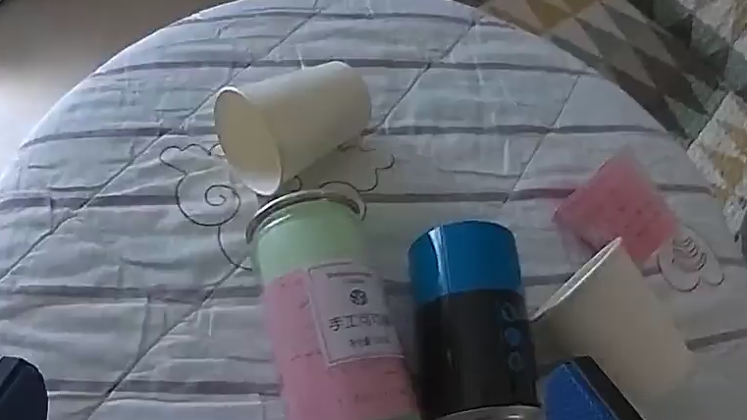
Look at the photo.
approx. length of the white paper cup at column 286, row 124 (mm) = 103
object width the white paper cup at column 286, row 124 (mm) = 60
dist the white paper cup at column 286, row 124 to the pink card at column 618, row 203 (mm) = 219
